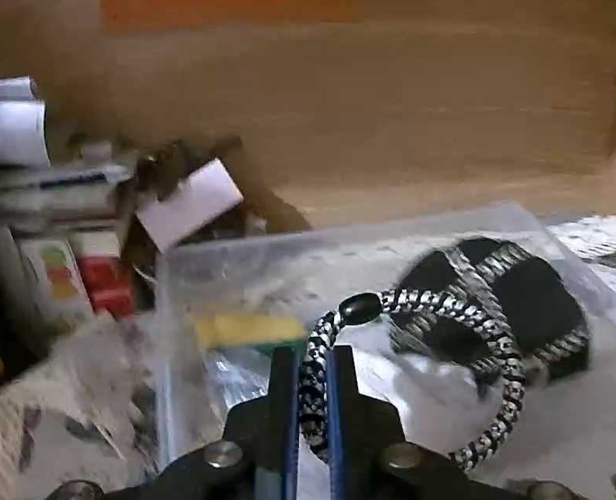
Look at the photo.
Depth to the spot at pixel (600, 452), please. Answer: About 23.2 cm from the camera.
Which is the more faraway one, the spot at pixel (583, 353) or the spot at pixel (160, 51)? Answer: That's the spot at pixel (160, 51).
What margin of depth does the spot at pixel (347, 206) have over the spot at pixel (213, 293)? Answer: Close to 11.7 cm.
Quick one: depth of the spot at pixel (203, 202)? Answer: I'd say 32.9 cm.
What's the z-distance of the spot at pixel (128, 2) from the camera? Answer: 30.7 cm.
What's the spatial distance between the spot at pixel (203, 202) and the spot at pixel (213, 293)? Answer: Approximately 6.3 cm.
